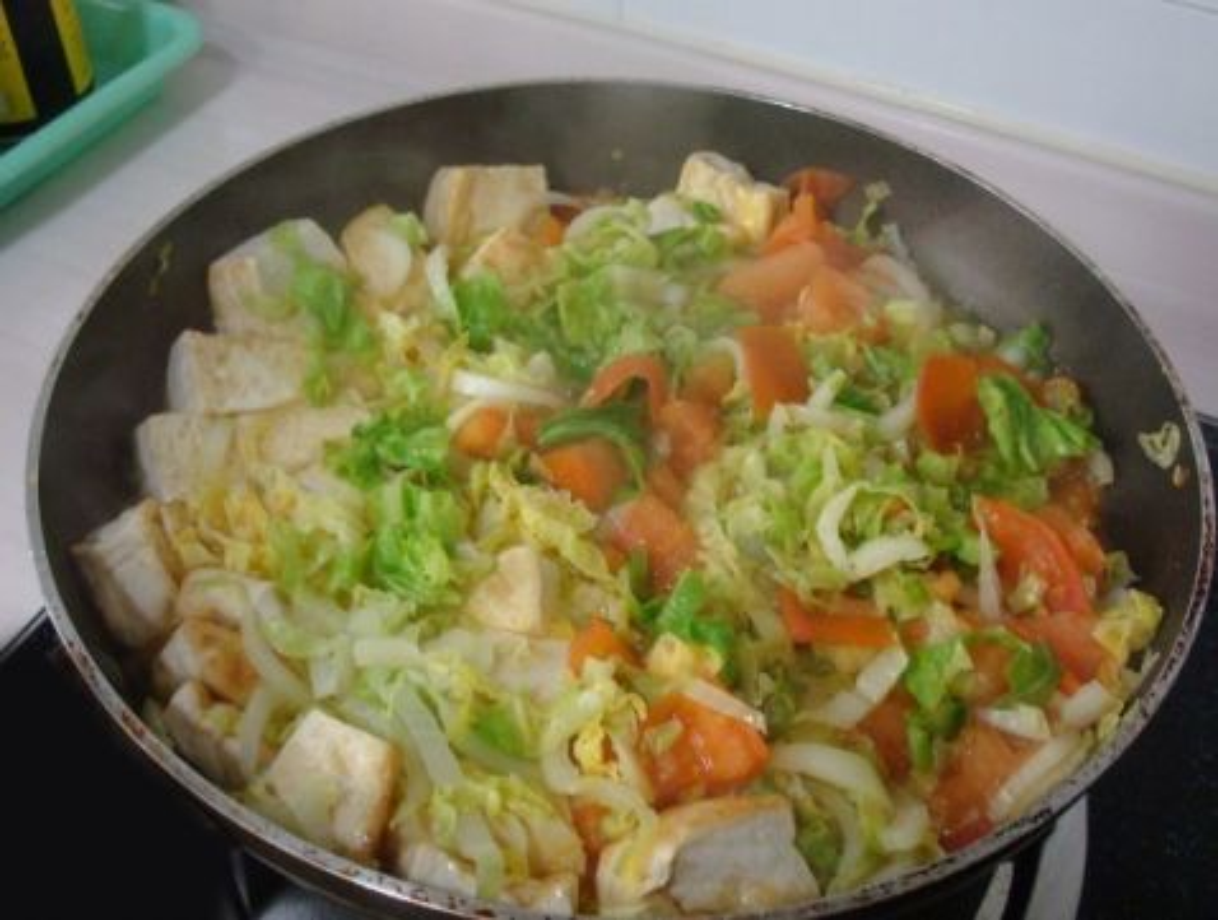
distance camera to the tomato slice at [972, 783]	46.1 centimeters.
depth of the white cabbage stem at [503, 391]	51.7 centimeters.
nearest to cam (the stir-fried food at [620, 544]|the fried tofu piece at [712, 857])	The fried tofu piece.
